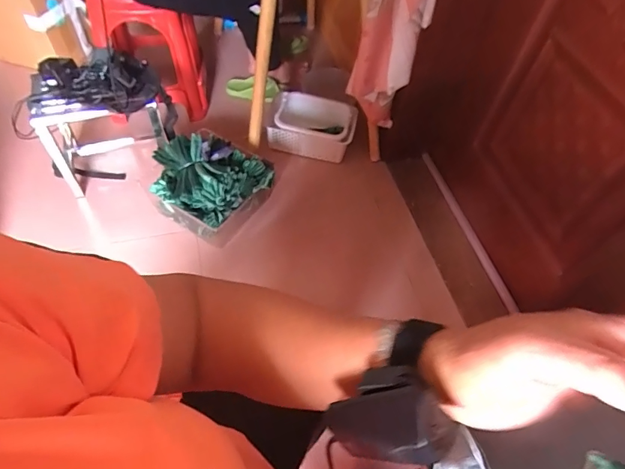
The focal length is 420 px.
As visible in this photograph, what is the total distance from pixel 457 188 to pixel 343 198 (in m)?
0.407

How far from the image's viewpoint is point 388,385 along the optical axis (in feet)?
0.745

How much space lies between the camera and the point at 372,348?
0.259 m

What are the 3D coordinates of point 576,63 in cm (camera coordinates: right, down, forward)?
(57.6, -37.3, 92.4)

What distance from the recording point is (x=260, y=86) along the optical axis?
1311 mm

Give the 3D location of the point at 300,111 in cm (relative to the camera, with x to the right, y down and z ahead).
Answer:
(-4.3, -45.8, 157.0)

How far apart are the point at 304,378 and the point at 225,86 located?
1629mm

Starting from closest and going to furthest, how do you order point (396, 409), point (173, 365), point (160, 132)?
1. point (396, 409)
2. point (173, 365)
3. point (160, 132)

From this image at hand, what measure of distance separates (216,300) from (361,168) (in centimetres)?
132.0

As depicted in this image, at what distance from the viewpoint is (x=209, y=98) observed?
1692 millimetres

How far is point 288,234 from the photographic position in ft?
4.994

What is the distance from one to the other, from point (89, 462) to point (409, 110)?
55.28 inches

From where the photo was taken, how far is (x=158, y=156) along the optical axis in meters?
1.270

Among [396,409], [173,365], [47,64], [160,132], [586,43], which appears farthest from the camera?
[160,132]

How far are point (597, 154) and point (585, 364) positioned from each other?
94.7cm

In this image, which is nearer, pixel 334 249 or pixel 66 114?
pixel 66 114

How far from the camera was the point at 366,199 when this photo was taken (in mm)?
1548

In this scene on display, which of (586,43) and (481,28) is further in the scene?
(481,28)

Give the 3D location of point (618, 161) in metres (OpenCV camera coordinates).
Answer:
(0.619, -0.147, 0.855)

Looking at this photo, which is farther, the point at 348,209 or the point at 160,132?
the point at 348,209

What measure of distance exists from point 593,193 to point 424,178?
0.669 metres

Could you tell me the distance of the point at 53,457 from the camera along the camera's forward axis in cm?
15.4

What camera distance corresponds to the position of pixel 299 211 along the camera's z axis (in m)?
1.544
